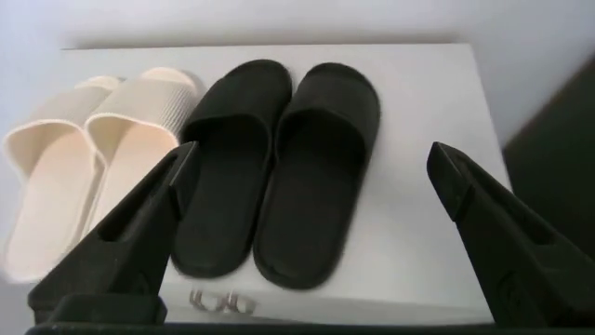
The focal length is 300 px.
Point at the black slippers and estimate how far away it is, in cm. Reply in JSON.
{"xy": [278, 167], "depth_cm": 30.5}
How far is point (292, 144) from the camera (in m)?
0.312
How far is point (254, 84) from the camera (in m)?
0.334
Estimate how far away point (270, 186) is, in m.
0.301
